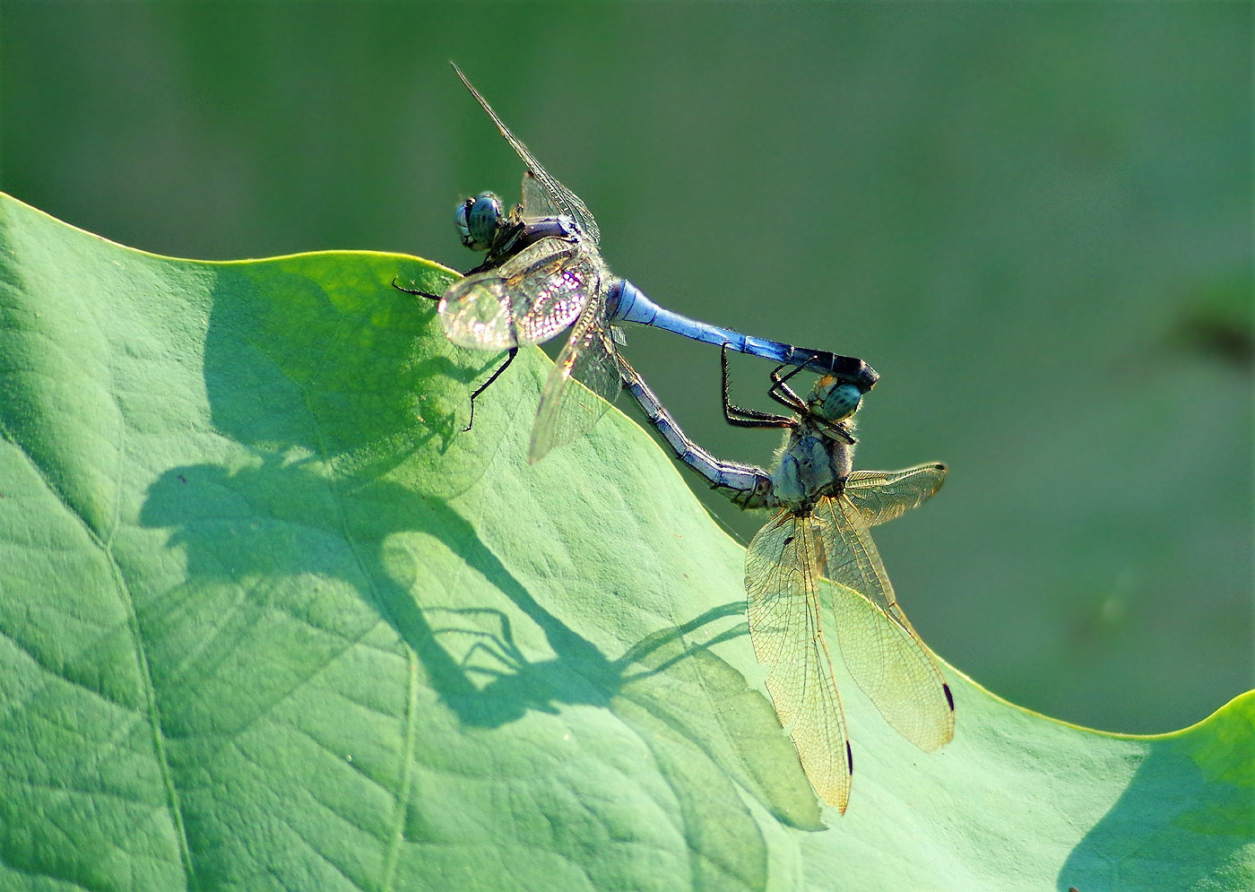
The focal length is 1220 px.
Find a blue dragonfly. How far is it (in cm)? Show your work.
Pixel: (576, 298)
Edges: (460, 231), (866, 389)
Apparent span = sqrt((866 - 460)**2 + (389 - 231)**2) = 436 px
Real span ~ 4.7 cm
Distance from the camera = focal length * real span / apparent span = 1220 * 4.7 / 436 = 13.2 cm
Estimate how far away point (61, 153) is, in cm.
19.0
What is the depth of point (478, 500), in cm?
10.9
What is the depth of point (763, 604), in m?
0.125
